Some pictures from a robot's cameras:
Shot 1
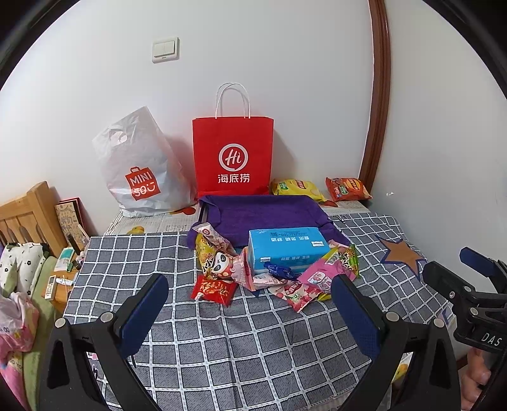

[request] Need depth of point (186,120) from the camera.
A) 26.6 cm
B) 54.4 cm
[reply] B)
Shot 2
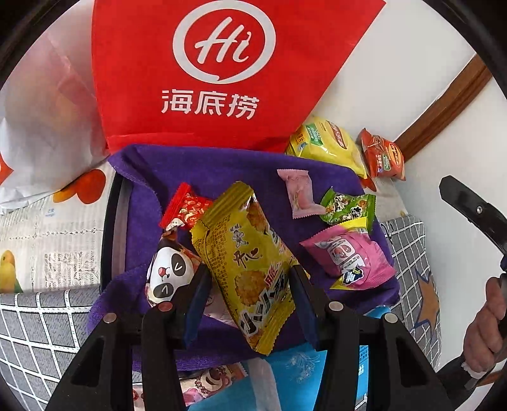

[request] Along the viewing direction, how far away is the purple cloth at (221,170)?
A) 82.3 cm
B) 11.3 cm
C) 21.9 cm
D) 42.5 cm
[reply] C)
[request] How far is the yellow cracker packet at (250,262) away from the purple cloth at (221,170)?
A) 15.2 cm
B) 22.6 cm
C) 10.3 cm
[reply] A)
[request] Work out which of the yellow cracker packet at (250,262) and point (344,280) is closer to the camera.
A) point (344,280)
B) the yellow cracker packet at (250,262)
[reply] B)
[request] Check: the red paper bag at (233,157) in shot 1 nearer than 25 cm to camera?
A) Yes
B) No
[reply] B)
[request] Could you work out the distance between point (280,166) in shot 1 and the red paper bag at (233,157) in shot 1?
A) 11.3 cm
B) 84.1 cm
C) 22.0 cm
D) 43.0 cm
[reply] C)
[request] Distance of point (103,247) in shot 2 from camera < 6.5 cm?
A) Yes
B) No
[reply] B)
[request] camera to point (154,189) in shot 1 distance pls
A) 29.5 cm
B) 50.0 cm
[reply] B)
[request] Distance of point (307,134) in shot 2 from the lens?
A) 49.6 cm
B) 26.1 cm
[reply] B)
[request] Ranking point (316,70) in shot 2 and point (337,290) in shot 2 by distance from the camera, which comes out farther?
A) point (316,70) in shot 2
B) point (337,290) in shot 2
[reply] B)
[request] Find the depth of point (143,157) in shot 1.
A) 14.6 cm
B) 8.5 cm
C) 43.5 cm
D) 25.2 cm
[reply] C)
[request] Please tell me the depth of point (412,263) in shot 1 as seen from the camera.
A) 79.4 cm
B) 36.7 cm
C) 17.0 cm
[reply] B)
